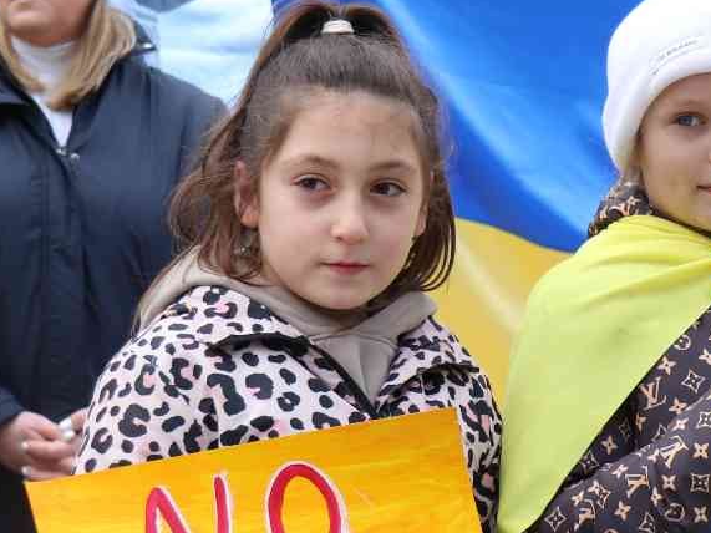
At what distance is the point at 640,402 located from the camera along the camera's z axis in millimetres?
3600

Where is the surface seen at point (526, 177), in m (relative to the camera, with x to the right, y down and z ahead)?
(0.43, -0.23, 6.48)

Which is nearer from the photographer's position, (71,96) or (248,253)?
(248,253)

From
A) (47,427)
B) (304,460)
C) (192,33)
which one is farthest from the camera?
(192,33)

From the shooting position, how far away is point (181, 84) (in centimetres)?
500

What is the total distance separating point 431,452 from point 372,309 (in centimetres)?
34

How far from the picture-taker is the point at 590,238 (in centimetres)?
384

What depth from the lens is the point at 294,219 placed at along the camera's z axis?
3.35 metres

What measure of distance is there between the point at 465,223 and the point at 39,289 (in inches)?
76.7

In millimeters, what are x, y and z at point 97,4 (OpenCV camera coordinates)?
(-500, -508, 4934)

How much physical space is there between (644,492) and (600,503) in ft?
0.20

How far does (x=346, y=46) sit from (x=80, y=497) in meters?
0.74

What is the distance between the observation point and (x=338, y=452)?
10.3 ft

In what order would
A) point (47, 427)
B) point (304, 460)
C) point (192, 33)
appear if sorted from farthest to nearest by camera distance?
1. point (192, 33)
2. point (47, 427)
3. point (304, 460)

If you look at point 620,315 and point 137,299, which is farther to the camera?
point 137,299

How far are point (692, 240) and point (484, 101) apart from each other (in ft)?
9.21

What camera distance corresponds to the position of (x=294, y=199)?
336 centimetres

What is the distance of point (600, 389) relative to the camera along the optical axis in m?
3.58

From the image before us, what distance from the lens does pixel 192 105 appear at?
4.92 metres

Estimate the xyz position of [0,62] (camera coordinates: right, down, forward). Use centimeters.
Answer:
(-67, -38, 482)

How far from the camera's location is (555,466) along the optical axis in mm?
3489

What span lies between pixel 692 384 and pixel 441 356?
0.40m

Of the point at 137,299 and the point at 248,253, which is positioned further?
the point at 137,299
